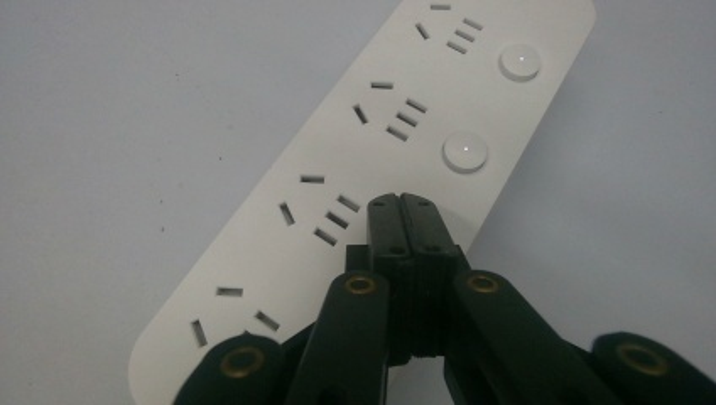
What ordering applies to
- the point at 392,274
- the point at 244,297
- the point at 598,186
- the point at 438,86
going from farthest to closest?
the point at 598,186
the point at 438,86
the point at 244,297
the point at 392,274

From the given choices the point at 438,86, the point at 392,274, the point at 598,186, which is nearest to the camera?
the point at 392,274

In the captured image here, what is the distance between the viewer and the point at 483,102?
12.6cm

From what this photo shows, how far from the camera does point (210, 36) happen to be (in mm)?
172

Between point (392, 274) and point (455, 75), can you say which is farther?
point (455, 75)

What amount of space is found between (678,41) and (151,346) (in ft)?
0.81

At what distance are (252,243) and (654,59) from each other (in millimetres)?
195

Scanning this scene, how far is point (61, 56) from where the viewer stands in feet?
0.55

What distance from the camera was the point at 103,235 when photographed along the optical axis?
14.2 cm

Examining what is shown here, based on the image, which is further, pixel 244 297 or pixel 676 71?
pixel 676 71

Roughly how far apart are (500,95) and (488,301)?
8.6 centimetres

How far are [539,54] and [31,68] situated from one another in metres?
0.22

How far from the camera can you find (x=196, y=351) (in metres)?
0.10

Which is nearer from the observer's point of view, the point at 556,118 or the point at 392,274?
the point at 392,274

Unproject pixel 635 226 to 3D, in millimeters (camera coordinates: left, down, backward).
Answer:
(-110, 10, -144)

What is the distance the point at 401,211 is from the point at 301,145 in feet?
0.16

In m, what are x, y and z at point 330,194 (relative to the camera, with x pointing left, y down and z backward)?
(0.009, -0.002, -0.115)

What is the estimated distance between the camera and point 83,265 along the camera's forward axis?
13.9 cm

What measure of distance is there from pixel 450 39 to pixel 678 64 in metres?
0.12

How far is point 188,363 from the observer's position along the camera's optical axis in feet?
0.33

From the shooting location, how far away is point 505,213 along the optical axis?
0.479 ft

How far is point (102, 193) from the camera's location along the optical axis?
0.15 m

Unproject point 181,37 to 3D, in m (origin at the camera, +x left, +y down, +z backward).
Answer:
(0.083, -0.077, -0.171)
